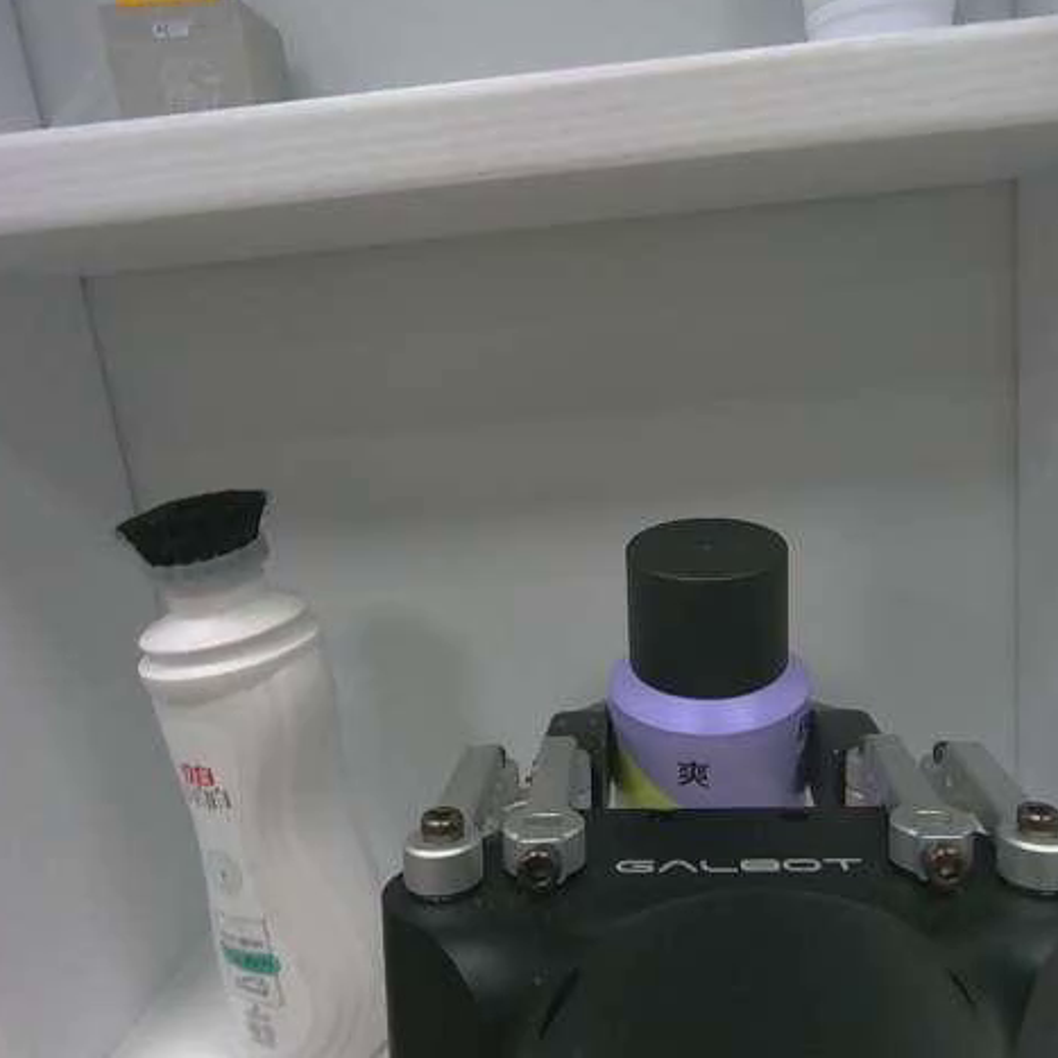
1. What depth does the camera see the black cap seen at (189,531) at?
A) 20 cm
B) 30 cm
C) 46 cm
A
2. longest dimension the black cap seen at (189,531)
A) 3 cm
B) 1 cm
A
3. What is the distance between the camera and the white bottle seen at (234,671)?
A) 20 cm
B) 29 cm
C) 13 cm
A
